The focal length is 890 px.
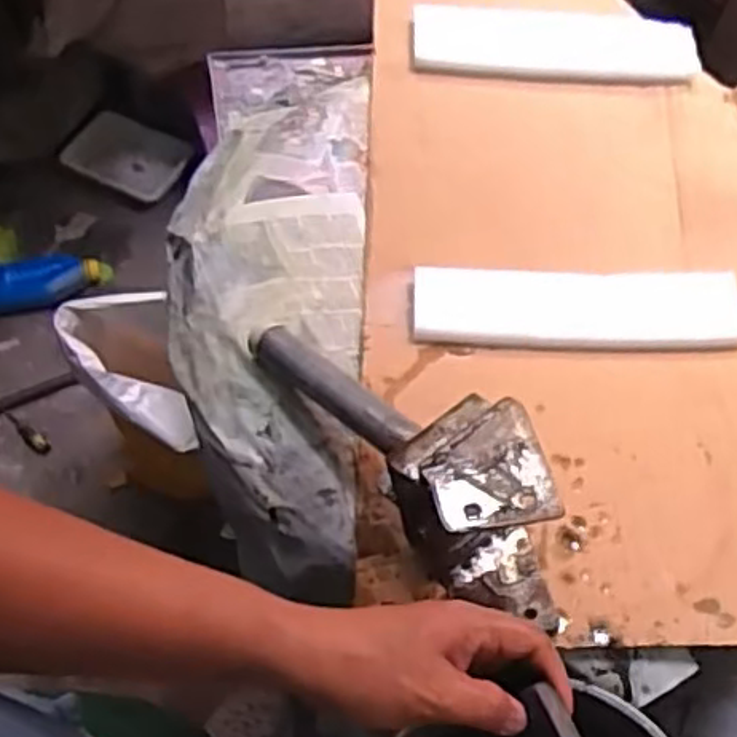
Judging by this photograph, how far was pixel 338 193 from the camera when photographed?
2.790ft

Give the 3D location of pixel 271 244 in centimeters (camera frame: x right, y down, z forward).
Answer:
(-8.1, -10.4, 79.1)

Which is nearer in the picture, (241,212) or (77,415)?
(241,212)

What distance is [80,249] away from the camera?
2050 millimetres

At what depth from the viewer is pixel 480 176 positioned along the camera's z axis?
87.1 cm

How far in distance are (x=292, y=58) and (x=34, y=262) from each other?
0.92 metres

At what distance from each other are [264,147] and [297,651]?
56.7cm

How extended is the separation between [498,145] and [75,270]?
4.211 feet

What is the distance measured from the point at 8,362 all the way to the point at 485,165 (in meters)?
1.29

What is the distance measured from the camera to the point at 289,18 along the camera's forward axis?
2419 millimetres

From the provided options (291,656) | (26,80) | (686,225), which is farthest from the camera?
(26,80)

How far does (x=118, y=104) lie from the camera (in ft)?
7.09

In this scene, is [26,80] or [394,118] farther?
[26,80]

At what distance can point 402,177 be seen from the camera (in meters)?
0.87

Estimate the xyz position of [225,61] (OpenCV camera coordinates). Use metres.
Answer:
(-0.190, -0.413, 1.289)

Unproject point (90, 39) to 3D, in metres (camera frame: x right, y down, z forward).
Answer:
(-0.634, -0.748, 2.211)

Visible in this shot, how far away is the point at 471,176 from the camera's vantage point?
0.87 metres

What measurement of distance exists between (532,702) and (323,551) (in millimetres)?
241

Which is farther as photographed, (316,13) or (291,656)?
(316,13)

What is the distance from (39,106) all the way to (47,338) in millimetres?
575

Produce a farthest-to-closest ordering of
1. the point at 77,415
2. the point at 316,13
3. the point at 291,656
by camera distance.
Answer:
1. the point at 316,13
2. the point at 77,415
3. the point at 291,656

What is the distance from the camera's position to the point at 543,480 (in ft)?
1.66

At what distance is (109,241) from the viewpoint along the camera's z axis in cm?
204.7
